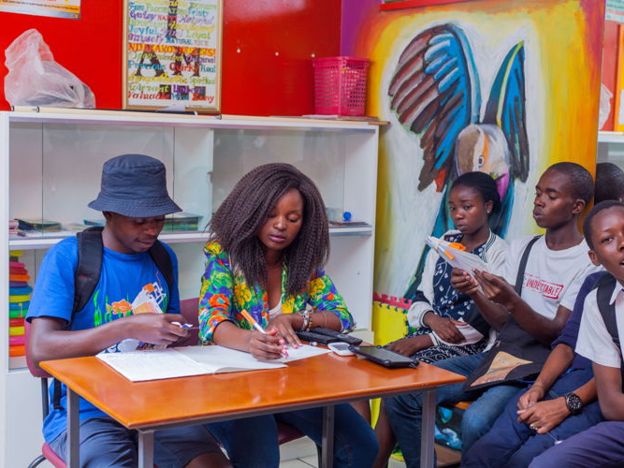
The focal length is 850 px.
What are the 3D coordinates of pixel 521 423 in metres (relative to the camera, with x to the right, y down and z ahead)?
(0.78, 0.71, 3.18)

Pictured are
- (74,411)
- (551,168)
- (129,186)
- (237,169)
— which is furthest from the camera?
(237,169)

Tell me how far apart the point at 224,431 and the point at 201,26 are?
2401mm

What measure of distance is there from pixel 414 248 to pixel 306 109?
1.05 metres

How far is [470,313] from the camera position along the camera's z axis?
3.91 m

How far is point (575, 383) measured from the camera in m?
3.22

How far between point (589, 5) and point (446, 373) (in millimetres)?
2010

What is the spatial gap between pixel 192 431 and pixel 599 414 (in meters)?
1.45

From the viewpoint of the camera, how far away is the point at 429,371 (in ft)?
8.71

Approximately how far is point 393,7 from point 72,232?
2.14 meters

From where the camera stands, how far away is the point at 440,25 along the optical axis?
175 inches

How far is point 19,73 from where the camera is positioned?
3.84 m

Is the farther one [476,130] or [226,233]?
[476,130]

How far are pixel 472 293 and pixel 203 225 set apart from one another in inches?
57.4

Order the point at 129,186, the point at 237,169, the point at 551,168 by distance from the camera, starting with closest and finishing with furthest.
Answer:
the point at 129,186
the point at 551,168
the point at 237,169

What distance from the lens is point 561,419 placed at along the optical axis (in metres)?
3.08

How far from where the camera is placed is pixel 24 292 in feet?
12.2

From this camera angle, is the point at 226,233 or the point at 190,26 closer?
the point at 226,233

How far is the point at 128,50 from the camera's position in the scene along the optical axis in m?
4.25

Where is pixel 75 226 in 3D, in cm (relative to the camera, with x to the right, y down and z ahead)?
(-109, -4, 394)

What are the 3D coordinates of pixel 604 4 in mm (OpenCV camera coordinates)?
(1279, -1003, 3716)

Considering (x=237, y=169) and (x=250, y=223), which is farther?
(x=237, y=169)

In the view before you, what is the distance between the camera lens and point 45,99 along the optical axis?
3.79 meters
